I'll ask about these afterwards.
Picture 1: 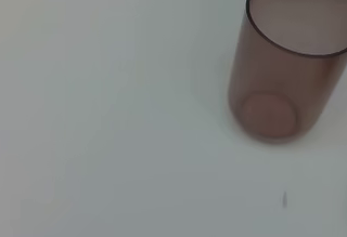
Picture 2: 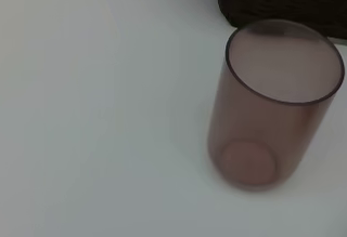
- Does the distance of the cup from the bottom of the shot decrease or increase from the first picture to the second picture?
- decrease
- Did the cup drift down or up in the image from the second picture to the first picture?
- up
